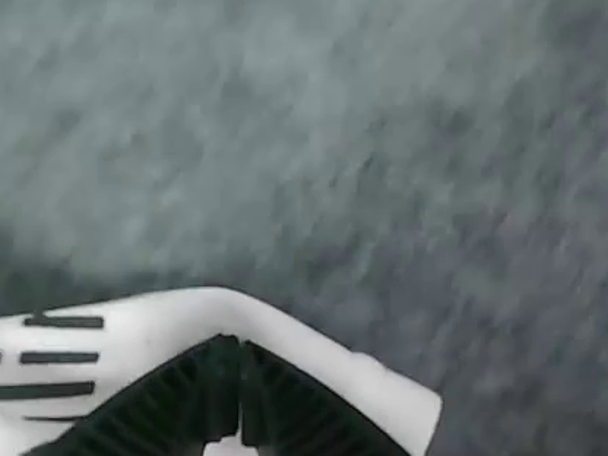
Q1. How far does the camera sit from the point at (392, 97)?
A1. 115 millimetres

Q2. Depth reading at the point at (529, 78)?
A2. 118 millimetres

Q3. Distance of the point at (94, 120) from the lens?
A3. 108 millimetres

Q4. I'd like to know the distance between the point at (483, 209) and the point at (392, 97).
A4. 27 millimetres

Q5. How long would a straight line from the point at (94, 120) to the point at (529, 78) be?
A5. 75 millimetres

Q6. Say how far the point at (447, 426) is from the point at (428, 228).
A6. 40 millimetres

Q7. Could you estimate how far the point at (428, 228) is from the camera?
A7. 121 millimetres

